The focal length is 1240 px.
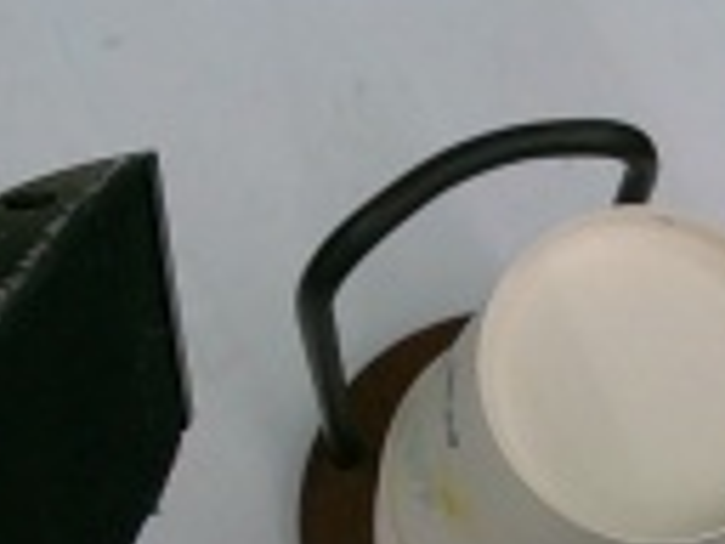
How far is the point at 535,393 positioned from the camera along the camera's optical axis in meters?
0.177

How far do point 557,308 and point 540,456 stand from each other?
0.023 meters

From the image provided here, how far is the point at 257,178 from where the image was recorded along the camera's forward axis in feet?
1.135

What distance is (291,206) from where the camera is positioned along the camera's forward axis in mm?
343

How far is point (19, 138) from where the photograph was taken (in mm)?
350

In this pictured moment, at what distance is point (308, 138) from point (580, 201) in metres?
0.078

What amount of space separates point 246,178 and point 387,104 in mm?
45

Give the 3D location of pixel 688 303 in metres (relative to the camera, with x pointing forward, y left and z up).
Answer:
(0.184, -0.050, -0.005)

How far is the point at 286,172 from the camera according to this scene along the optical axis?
0.347m

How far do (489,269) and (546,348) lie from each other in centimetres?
15.7

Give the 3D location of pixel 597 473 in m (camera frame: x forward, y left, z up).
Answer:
(0.172, -0.034, -0.029)

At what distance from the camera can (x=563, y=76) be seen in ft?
1.179

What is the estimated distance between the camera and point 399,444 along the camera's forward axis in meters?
0.237

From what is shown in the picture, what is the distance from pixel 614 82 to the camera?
0.359 metres

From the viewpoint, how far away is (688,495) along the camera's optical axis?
172 mm

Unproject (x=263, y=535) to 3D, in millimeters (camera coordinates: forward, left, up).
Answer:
(309, 23, -65)
